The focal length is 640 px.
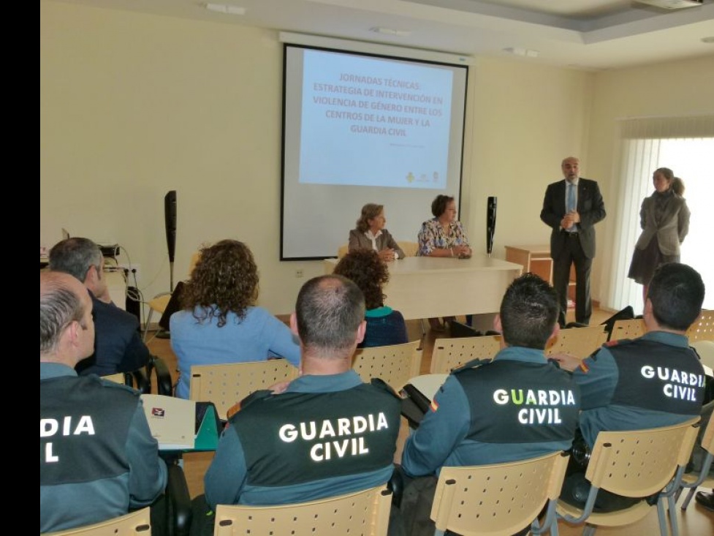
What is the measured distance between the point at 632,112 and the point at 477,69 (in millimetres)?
1950

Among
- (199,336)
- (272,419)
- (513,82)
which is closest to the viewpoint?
(272,419)

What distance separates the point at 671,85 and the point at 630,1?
5.88 ft

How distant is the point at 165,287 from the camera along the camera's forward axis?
6398mm

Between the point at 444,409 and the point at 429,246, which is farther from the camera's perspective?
the point at 429,246

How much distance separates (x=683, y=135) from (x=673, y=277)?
205 inches

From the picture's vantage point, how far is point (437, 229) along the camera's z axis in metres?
5.80

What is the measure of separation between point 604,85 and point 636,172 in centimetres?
129

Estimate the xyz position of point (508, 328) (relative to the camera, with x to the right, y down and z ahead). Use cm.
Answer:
(48, 19, 199)

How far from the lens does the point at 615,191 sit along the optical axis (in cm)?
759

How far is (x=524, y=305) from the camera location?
2.00m

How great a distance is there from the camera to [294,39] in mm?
6317

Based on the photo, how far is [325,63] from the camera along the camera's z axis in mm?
6486

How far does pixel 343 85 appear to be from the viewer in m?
6.59

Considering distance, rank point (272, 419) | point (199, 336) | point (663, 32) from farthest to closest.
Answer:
point (663, 32) → point (199, 336) → point (272, 419)

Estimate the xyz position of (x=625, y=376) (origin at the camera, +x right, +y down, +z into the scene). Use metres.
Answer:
(0.91, 0.37, 2.11)

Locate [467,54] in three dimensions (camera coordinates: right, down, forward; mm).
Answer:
(1249, -2416, 7166)

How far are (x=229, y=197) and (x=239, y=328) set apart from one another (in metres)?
3.94

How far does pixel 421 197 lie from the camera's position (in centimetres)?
725

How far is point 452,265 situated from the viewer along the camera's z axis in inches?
209

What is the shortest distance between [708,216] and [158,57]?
5744mm

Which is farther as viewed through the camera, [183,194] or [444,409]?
[183,194]

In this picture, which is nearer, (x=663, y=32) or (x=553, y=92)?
(x=663, y=32)
